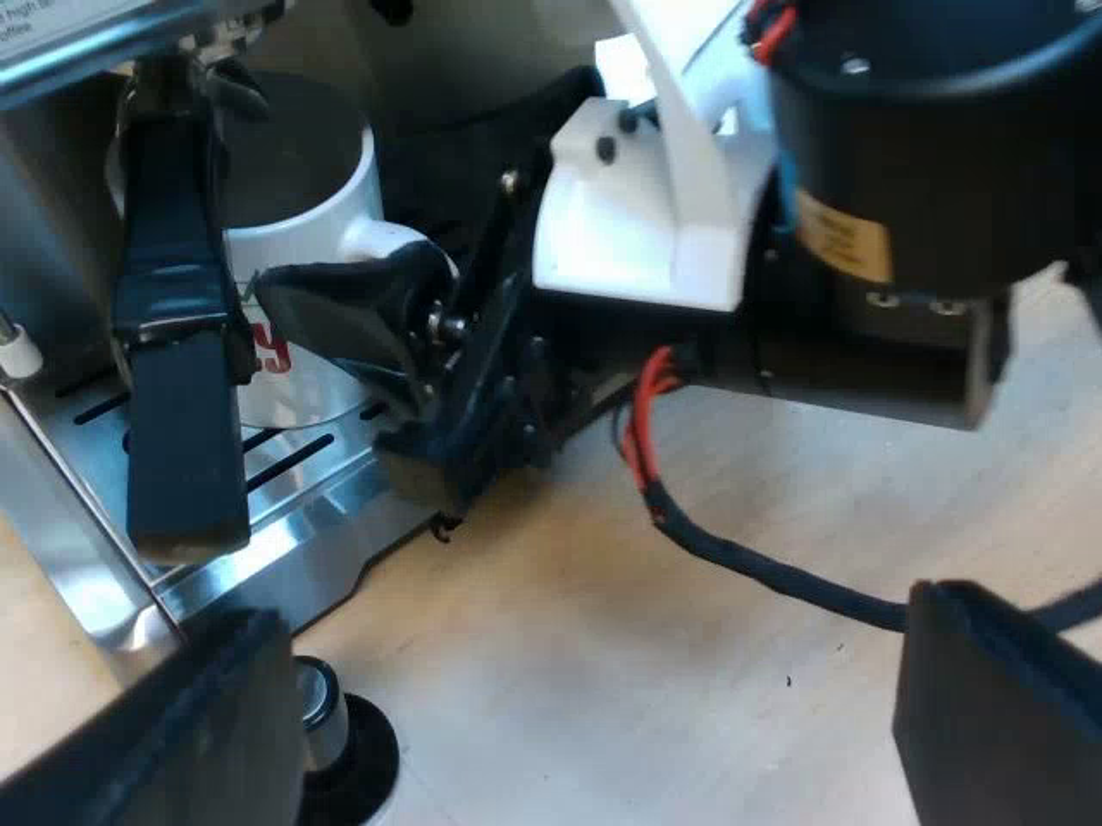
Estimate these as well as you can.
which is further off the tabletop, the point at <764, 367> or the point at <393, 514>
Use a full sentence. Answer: Of the point at <764, 367> and the point at <393, 514>, the point at <764, 367> is higher.
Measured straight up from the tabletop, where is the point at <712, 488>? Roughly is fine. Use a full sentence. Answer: Relative to the tabletop, the height of the point at <712, 488> is 0 millimeters.
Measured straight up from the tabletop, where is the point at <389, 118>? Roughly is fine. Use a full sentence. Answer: The point at <389, 118> is 96 millimeters above the tabletop.
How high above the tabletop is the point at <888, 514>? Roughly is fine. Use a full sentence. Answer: Relative to the tabletop, the height of the point at <888, 514> is 0 millimeters.
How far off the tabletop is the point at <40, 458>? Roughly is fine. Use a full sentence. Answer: The point at <40, 458> is 55 millimeters above the tabletop.
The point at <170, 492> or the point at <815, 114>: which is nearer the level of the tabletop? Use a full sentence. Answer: Of the point at <170, 492> and the point at <815, 114>, the point at <170, 492> is lower.
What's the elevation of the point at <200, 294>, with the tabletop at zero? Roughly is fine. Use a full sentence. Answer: The point at <200, 294> is 198 millimeters above the tabletop.
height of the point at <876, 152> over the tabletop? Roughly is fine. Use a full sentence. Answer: Relative to the tabletop, the height of the point at <876, 152> is 253 millimeters.
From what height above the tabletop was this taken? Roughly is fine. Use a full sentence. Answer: The lens's height over the tabletop is 361 millimeters.
